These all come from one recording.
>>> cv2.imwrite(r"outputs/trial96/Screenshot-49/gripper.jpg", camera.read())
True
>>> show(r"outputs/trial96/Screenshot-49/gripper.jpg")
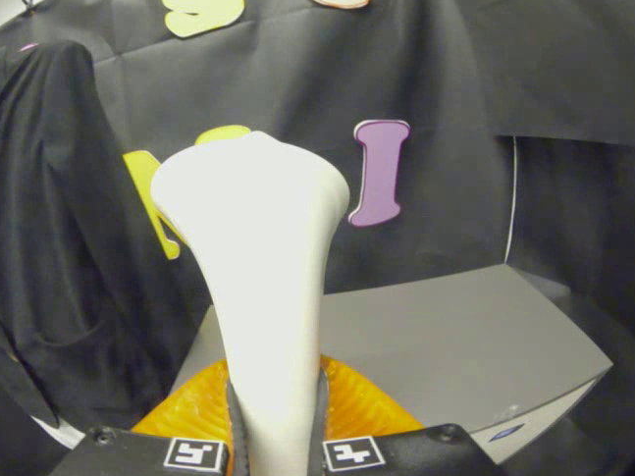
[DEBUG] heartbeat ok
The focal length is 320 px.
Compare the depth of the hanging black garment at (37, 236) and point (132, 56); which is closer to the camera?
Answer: the hanging black garment at (37, 236)
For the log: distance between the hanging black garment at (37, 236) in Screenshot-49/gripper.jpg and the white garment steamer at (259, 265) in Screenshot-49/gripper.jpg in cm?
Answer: ~26.7 cm
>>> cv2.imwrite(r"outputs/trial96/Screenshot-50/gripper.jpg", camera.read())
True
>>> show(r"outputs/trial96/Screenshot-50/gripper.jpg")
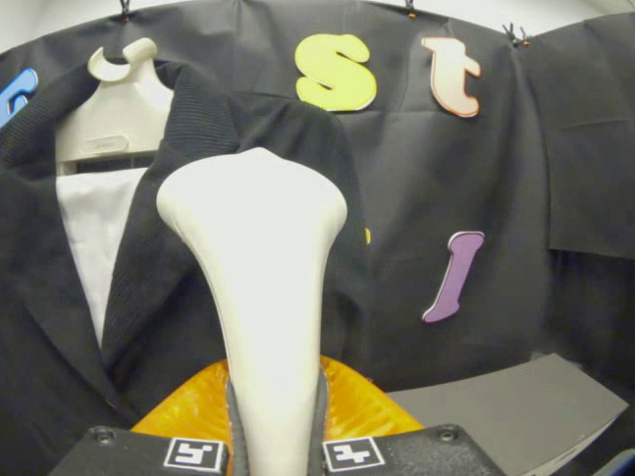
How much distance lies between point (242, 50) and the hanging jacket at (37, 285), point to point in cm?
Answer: ~71.3 cm
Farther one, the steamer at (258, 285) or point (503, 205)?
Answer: point (503, 205)
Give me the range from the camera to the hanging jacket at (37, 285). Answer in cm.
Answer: ~17.6 cm
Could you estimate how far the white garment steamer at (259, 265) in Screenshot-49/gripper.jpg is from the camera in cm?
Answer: ~12.3 cm
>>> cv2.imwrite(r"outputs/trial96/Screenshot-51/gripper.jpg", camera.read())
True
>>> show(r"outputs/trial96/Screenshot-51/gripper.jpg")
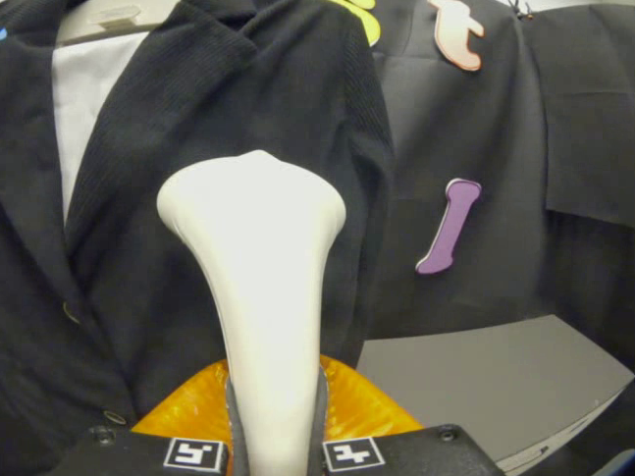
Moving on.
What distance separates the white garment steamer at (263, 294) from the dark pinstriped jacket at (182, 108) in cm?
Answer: ~13.3 cm
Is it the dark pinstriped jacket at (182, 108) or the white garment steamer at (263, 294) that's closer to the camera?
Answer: the white garment steamer
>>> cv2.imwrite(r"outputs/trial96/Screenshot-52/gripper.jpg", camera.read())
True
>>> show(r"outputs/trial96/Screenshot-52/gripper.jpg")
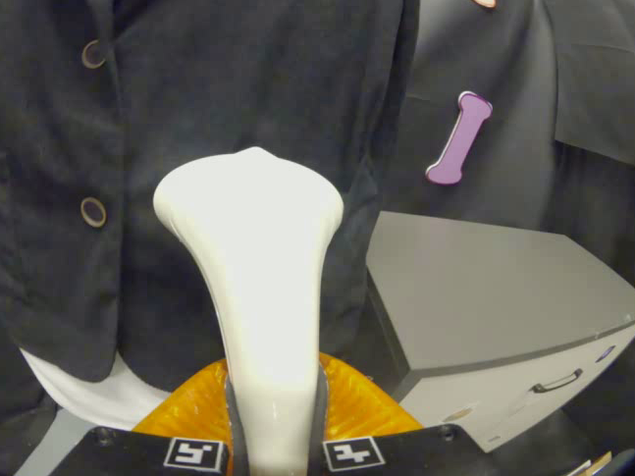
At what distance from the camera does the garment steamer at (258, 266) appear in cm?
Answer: ~12.4 cm
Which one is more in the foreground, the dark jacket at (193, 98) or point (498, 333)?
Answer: the dark jacket at (193, 98)
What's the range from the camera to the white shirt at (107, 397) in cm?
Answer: ~24.1 cm
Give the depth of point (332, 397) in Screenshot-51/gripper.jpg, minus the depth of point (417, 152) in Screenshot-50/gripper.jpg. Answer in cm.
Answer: -60.9 cm
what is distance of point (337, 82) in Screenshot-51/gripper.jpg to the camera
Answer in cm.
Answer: ~19.6 cm
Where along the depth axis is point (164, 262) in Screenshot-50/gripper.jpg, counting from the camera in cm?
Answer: ~19.7 cm
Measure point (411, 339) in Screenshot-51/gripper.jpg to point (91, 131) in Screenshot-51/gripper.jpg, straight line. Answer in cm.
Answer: ~52.3 cm
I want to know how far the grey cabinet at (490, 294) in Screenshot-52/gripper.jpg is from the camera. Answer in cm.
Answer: ~29.0 cm
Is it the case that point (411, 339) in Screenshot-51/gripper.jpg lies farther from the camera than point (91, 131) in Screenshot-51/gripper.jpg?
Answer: yes
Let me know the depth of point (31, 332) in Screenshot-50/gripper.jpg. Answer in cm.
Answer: ~17.9 cm
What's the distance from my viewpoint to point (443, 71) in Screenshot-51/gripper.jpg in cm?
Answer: ~63.9 cm
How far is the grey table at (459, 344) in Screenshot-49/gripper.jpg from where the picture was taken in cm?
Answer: ~34.3 cm
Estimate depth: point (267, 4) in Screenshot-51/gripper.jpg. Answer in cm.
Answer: ~17.8 cm
